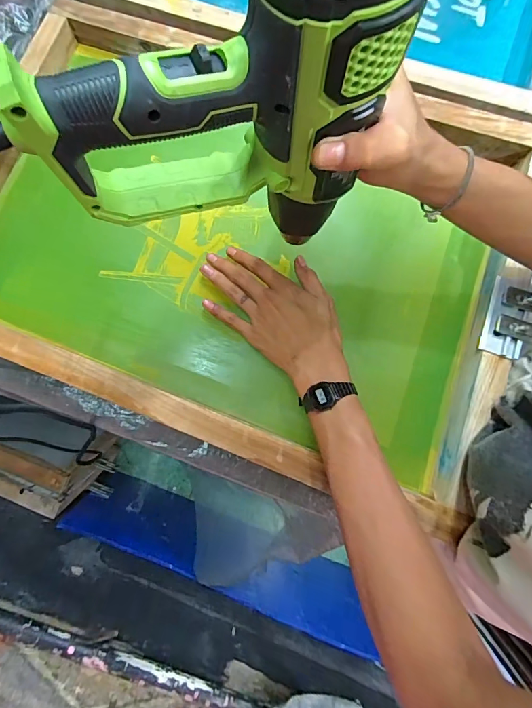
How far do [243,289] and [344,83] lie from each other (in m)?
0.260

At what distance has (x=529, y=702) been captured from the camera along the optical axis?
0.254m

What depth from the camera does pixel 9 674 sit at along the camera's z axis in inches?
20.54

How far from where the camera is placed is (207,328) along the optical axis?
43.9cm

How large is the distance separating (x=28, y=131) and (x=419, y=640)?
36.6 centimetres

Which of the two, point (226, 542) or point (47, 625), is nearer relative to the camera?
point (47, 625)

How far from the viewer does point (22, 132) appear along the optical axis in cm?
14.3

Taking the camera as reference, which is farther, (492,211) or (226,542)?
(226,542)

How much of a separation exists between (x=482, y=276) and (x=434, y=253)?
57mm

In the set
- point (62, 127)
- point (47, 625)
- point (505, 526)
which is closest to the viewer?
point (62, 127)

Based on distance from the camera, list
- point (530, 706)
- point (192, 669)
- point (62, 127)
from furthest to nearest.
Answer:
point (192, 669), point (530, 706), point (62, 127)

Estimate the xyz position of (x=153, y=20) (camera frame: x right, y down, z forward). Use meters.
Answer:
(-0.148, -0.442, 0.440)

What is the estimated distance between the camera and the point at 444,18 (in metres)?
0.490

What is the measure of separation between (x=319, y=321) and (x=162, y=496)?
0.957 metres

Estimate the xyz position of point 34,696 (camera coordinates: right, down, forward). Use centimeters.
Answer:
(-30.8, 44.1, 52.3)

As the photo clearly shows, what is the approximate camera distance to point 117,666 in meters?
0.519

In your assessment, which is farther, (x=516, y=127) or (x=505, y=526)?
(x=516, y=127)

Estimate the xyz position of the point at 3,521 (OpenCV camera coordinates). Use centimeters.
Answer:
(-49.9, 30.9, 70.7)

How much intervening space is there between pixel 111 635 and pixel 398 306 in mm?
580

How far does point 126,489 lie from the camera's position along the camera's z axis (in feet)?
3.558

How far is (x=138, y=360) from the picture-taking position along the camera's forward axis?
1.418 ft

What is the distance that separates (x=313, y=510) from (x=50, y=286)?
411mm

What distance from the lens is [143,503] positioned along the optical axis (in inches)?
41.03
